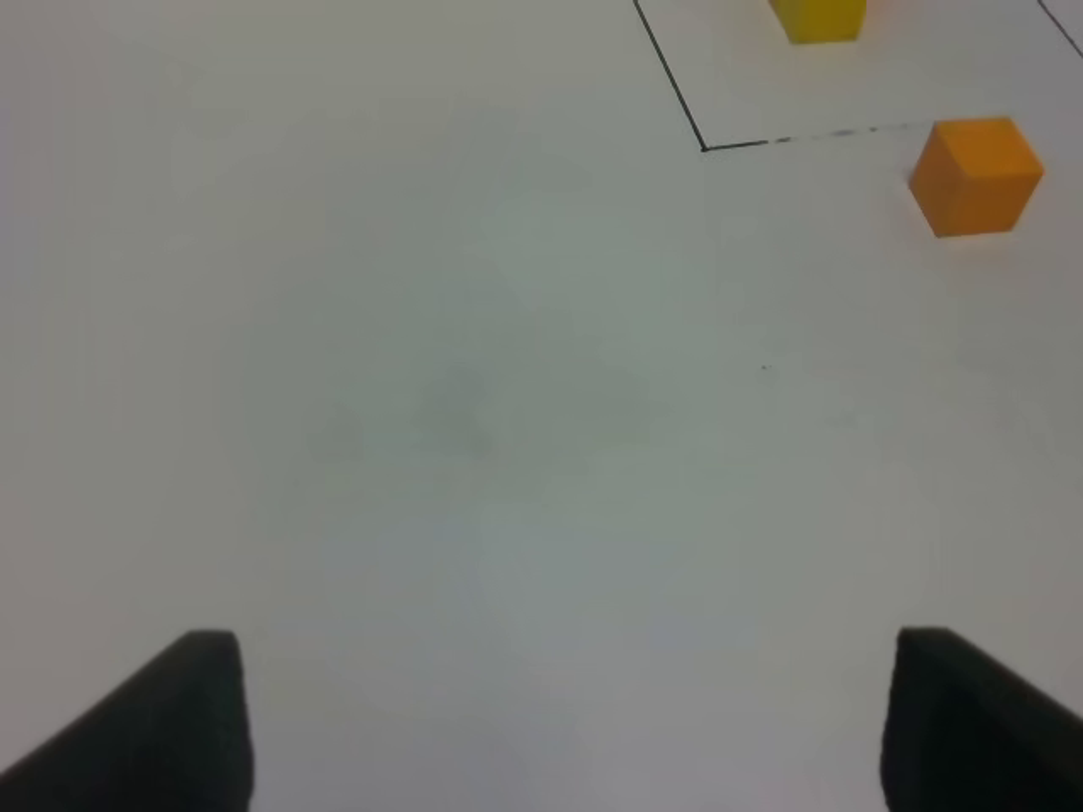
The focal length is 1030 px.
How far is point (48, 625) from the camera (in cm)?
37.6
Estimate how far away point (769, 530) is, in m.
0.399
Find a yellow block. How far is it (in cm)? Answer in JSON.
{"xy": [806, 24], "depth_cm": 57.5}
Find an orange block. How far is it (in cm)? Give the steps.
Location: (975, 176)
Edges: (910, 182), (1043, 171)
Apparent size = √((1043 − 910)² + (182 − 171)²) = 133 px
True size ≈ 6.1 cm
Depth = focal length × true size / apparent size = 1030 × 6.1 / 133 = 47.2 cm
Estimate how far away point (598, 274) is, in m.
0.477
